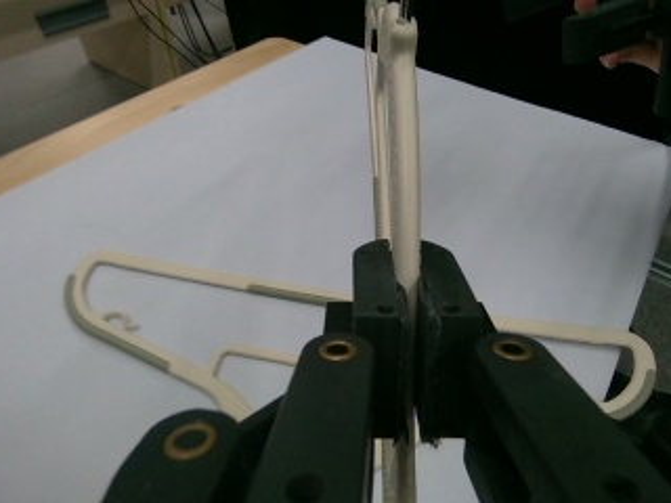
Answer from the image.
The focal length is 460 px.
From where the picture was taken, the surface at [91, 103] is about 67.3 in away.
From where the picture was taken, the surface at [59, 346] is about 12.2 in away.
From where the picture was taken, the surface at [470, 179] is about 17.3 in away.
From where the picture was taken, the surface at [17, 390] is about 11.3 in away.
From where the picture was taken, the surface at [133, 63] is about 69.8 in away.
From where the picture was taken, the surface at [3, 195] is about 16.4 in away.
